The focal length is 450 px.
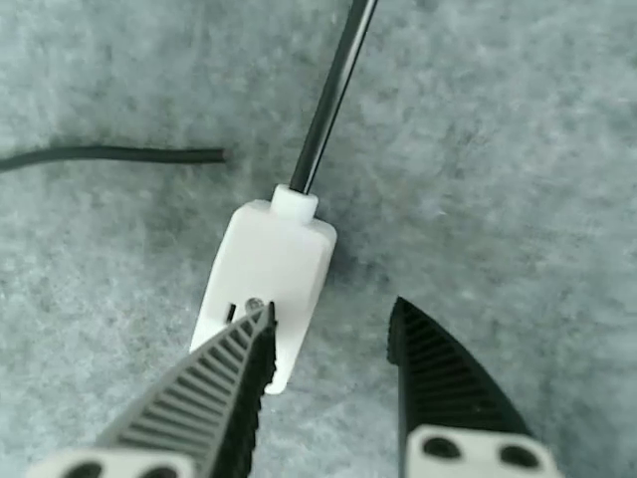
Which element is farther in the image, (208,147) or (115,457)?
(208,147)

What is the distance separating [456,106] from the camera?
121 millimetres

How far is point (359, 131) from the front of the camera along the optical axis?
12.6 centimetres

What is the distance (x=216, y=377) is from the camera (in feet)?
0.311

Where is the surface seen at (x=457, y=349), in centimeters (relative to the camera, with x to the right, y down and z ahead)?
(3.2, 2.5, 10.4)

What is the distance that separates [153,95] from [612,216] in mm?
133

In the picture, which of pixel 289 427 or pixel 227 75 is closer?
pixel 227 75

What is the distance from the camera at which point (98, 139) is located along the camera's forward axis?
13.6 centimetres

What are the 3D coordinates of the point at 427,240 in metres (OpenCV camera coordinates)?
(0.033, 0.000, 0.132)

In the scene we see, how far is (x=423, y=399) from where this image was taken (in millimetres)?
88

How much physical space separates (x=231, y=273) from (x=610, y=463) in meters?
0.136

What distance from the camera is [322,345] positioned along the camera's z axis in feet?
0.478

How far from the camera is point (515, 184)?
0.125m

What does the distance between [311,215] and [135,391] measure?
9.3 cm

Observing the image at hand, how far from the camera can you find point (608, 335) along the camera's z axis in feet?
0.437

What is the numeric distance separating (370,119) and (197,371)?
0.079m

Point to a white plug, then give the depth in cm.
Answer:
(267, 263), 12.1 cm

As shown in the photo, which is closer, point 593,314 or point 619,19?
point 619,19
